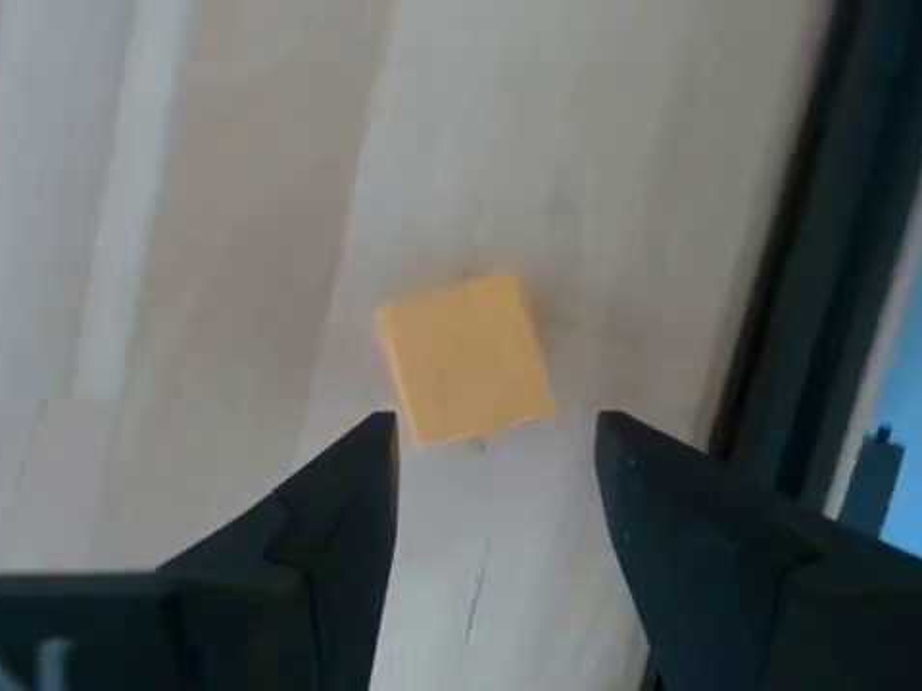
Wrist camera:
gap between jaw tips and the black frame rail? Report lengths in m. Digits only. 0.085
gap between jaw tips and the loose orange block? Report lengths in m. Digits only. 0.022
